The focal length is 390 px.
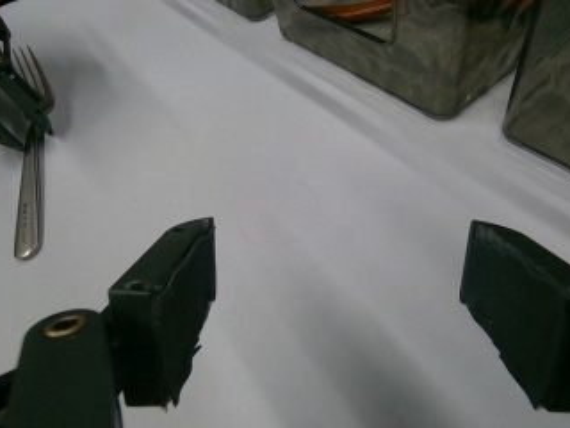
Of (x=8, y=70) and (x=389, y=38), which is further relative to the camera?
(x=8, y=70)

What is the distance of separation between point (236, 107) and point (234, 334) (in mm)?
144

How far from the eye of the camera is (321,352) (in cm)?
14.1

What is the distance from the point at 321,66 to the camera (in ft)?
0.806

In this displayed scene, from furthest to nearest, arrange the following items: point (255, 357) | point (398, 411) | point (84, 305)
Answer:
point (84, 305), point (255, 357), point (398, 411)

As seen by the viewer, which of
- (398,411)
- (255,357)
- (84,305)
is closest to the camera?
(398,411)

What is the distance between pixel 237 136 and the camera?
22.5 cm

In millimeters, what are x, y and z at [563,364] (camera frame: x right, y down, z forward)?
(48, 26, 64)

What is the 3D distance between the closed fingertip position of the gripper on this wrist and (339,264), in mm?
52

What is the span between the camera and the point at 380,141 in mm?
196

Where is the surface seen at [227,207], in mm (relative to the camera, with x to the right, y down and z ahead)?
(-29, -3, 194)

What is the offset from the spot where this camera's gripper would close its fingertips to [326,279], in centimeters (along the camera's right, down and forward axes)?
(0.4, 2.0, 4.6)

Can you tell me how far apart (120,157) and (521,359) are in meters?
0.229

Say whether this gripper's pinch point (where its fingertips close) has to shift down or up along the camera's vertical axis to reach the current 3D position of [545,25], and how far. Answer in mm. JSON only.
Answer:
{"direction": "up", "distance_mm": 75}

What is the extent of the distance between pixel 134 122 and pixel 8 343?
0.145m

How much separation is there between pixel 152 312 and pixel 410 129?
0.168 metres

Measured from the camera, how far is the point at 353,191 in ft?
0.594

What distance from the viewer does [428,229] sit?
0.160 meters

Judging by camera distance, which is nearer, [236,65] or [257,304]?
[257,304]

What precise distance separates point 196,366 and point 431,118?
160 millimetres

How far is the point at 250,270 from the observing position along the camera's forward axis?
0.556 feet

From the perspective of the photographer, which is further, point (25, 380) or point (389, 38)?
point (389, 38)

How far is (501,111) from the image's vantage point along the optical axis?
18.8 cm

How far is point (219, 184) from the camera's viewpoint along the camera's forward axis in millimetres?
205

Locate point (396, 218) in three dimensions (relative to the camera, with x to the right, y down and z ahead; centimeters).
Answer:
(4.9, 0.2, 16.7)

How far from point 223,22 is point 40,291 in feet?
0.781

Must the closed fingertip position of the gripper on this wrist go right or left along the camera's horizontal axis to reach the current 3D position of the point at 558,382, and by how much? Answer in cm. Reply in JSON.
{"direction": "right", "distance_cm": 3.4}
